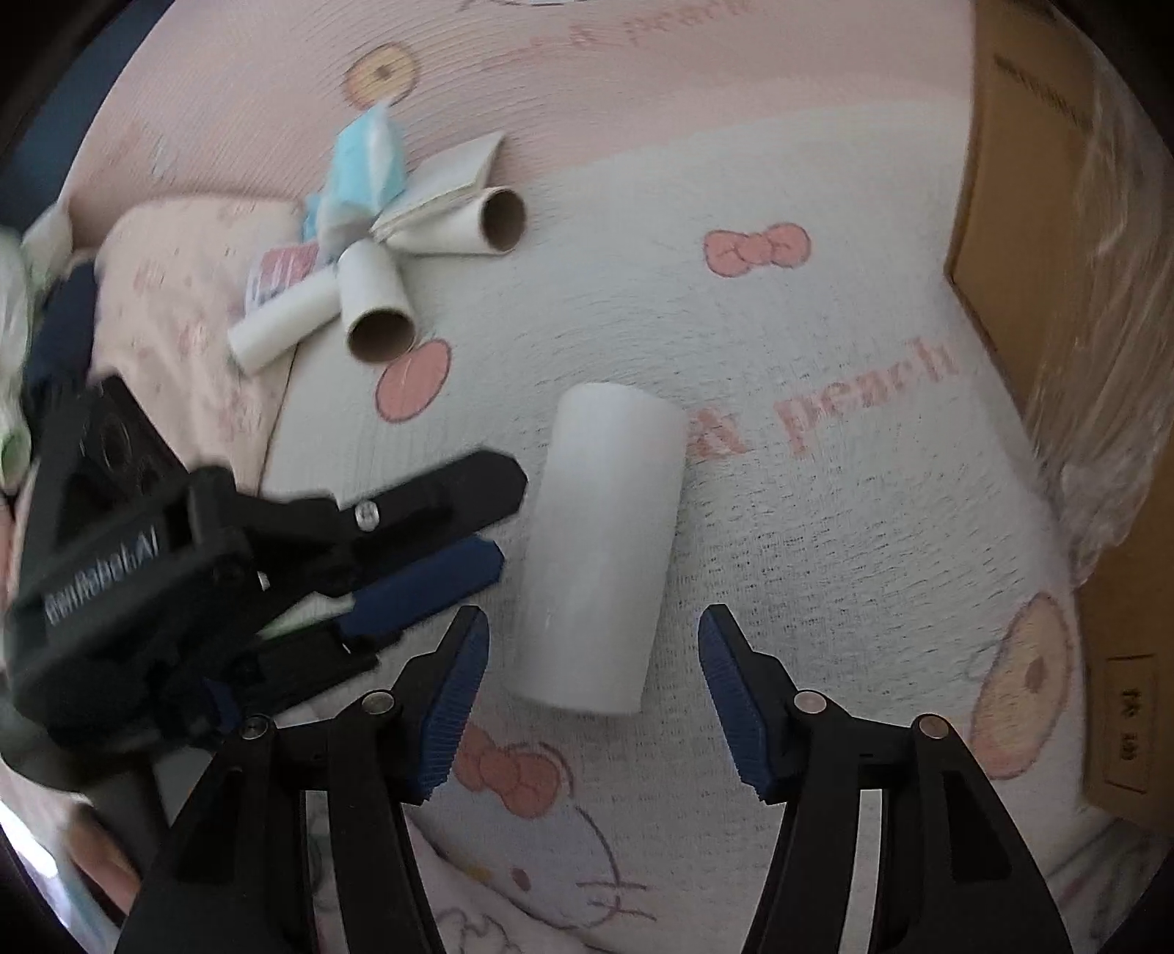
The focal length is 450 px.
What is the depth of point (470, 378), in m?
0.213
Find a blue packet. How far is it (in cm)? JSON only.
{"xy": [367, 169], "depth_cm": 19.7}
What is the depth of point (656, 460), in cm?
13.8
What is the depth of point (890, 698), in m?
0.110
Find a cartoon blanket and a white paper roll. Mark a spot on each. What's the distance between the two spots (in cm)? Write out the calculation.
Cartoon blanket: at (808, 514), depth ~ 14.0 cm
White paper roll: at (602, 544), depth ~ 13.1 cm
Difference in the image plane ~ 7.0 cm
Depth difference = 14.0 - 13.1 = 0.9 cm
Total distance = sqrt(difference in the image plane**2 + depth difference**2) = sqrt(7.0**2 + 0.9**2) = 7.1 cm
